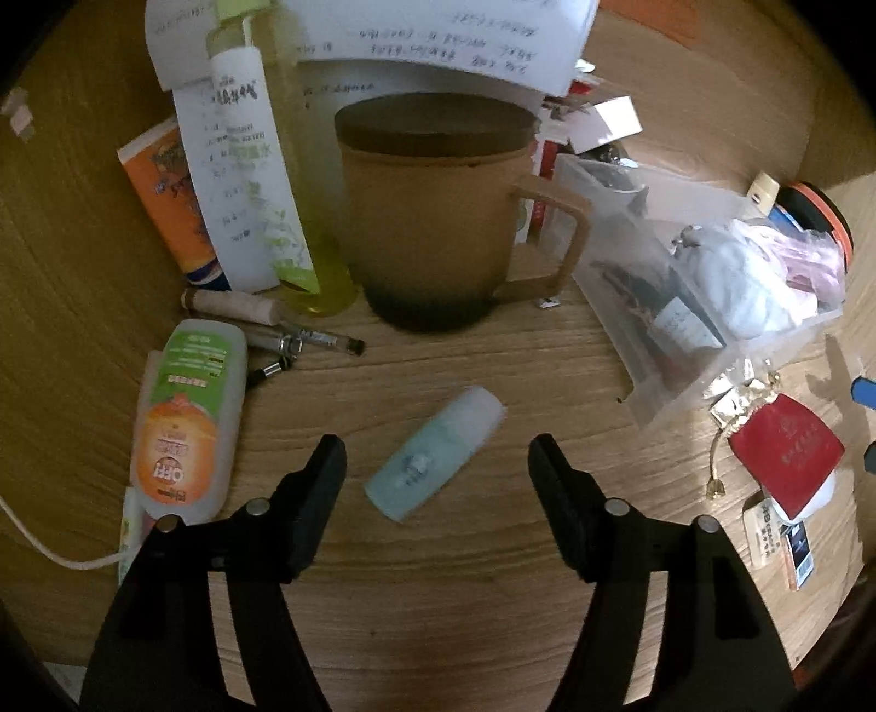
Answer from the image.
**Determine the 3D coordinates of the small pale-green bottle in the camera frame, defined as x forward, y right, z down, and express them in centimetres.**
13.5, -0.1, 4.1

